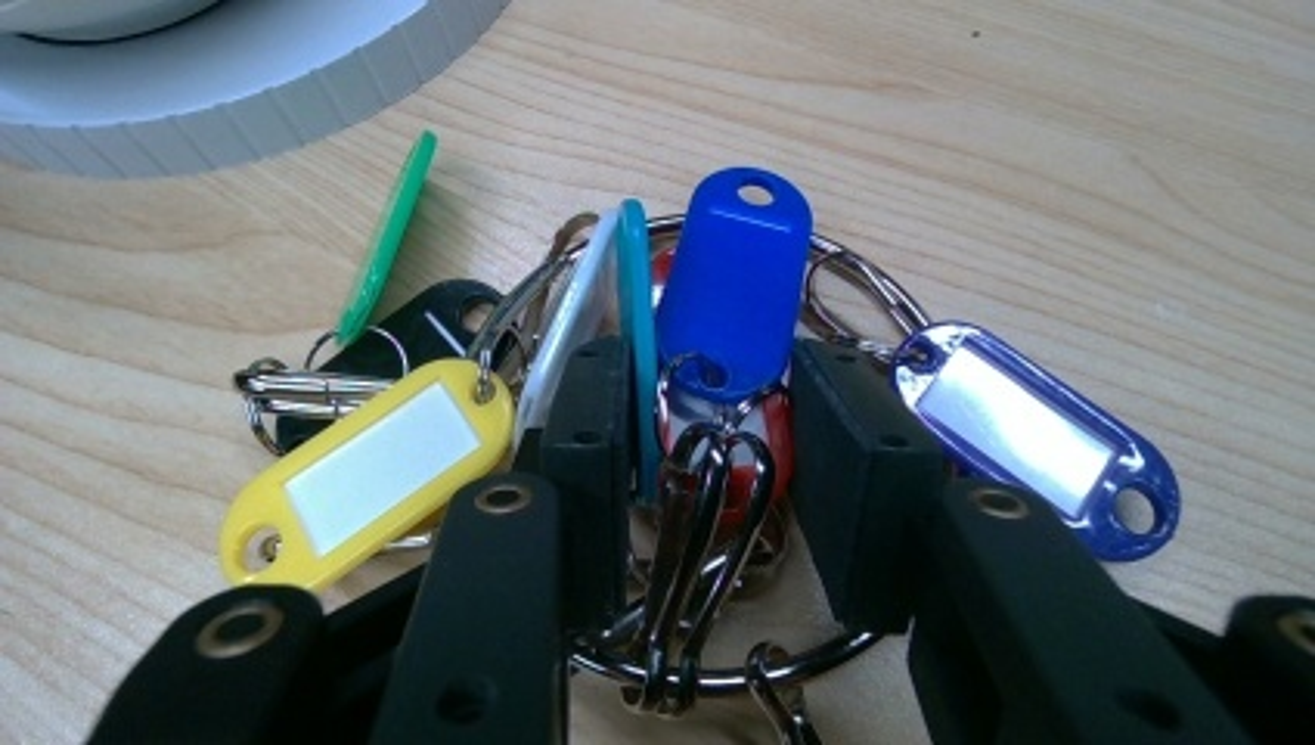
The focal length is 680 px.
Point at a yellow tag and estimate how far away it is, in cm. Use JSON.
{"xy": [364, 467], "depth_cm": 9.3}
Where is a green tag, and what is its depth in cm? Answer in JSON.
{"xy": [386, 234], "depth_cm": 12.9}
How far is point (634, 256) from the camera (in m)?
0.091
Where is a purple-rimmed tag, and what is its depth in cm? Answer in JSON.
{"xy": [1031, 433], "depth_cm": 10.5}
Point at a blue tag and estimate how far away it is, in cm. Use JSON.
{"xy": [739, 280], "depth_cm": 9.4}
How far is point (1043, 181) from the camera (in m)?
0.139
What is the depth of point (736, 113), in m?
0.150
